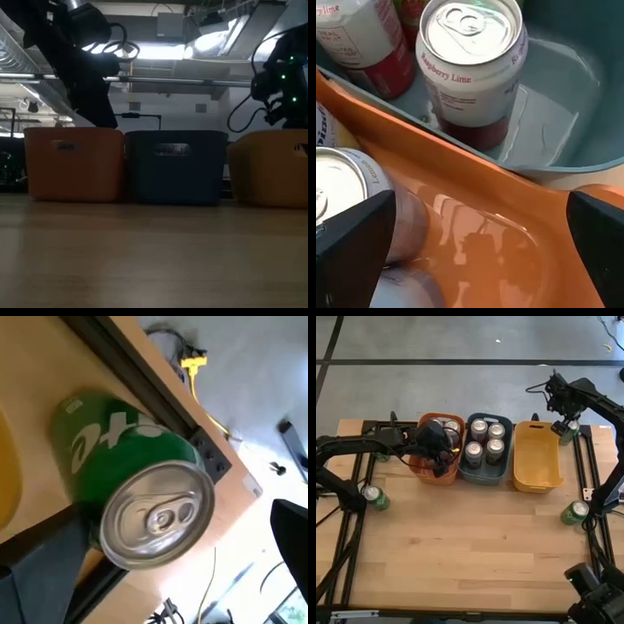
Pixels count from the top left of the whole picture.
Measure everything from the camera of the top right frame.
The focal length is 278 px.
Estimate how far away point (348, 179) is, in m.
0.125
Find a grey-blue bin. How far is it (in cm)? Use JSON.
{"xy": [616, 103], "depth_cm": 20.8}
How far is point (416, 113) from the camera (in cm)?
26.8
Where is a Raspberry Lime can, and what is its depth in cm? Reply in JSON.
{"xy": [472, 68], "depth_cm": 14.2}
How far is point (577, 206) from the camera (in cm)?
9.7
